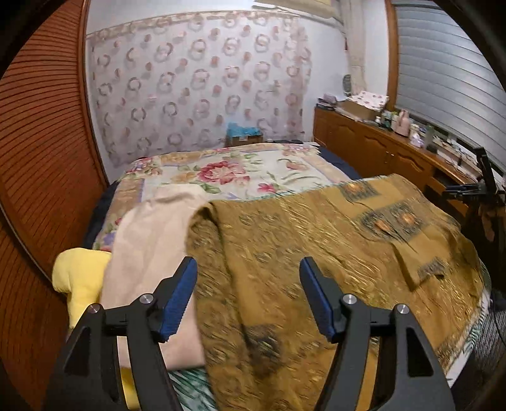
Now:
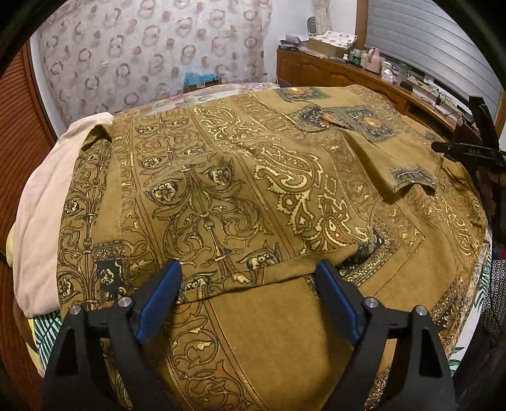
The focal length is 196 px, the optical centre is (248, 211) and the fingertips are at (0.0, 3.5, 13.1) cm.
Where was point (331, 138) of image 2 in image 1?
[386, 252]
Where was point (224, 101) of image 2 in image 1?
[303, 198]
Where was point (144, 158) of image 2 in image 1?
[257, 252]
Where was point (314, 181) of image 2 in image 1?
[376, 285]
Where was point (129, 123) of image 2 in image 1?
[231, 209]
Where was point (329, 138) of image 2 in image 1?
[385, 251]
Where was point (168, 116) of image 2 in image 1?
[262, 207]
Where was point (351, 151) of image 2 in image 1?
[395, 259]
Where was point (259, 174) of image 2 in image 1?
[348, 280]
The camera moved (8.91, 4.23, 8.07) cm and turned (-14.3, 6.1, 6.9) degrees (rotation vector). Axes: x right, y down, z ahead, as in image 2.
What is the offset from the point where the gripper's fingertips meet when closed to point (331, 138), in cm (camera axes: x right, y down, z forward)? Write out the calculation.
Match in image 1: (386, 252)
Lens distortion: too large to triangulate
Estimated depth ≈ 17.4 cm
Right of the camera ≈ 8.4 cm
Down from the camera ≈ -7.3 cm
From the fingertips = (right, down, depth) - fingertips = (8.4, -7.3, 17.4) - (0.0, 3.5, 13.1) = (8.4, -10.8, 4.3) cm
Is that point where the fingertips would close? no
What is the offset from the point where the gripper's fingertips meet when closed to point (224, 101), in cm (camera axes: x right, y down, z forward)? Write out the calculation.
Match in image 1: (303, 198)
Lens distortion: too large to triangulate
Estimated depth ≈ 25.2 cm
Right of the camera ≈ -3.5 cm
Down from the camera ≈ -16.0 cm
From the fingertips = (right, down, depth) - fingertips = (-3.5, -16.0, 25.2) - (0.0, 3.5, 13.1) = (-3.5, -19.5, 12.1) cm
Is that point where the fingertips would close? no
